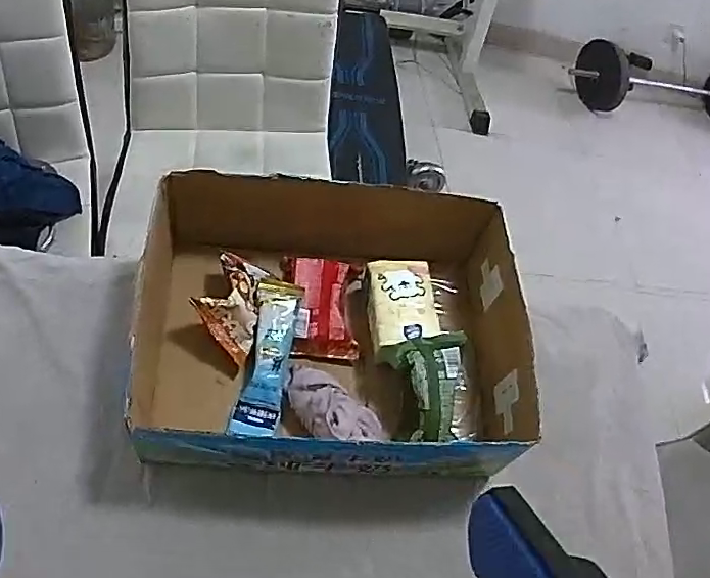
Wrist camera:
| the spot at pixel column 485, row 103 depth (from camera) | 2.086 m. |
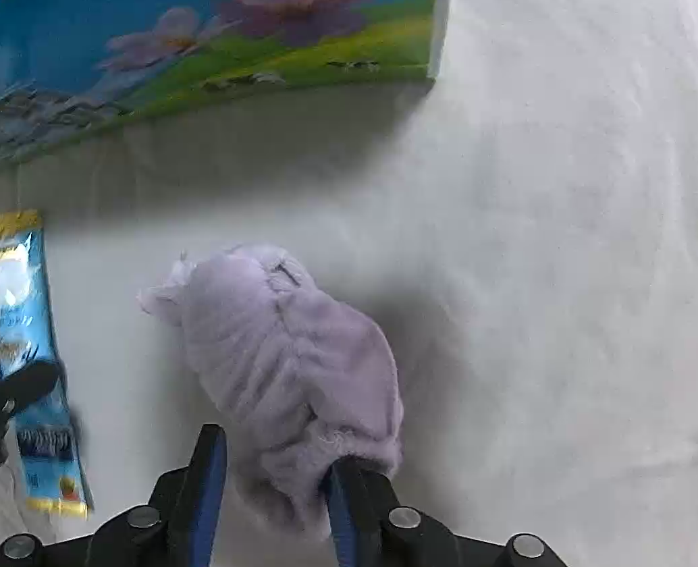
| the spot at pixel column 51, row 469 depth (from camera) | 0.145 m. |
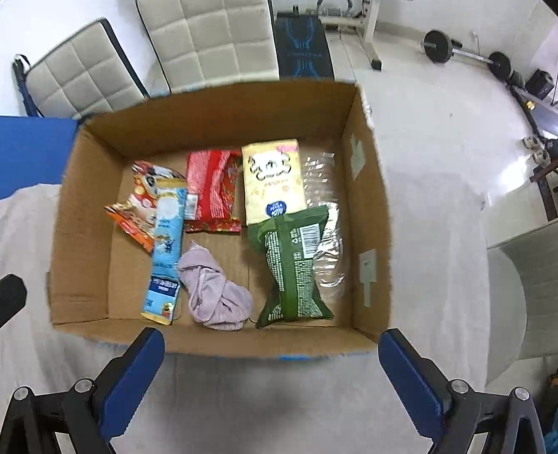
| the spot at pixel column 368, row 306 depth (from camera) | 0.214 m. |
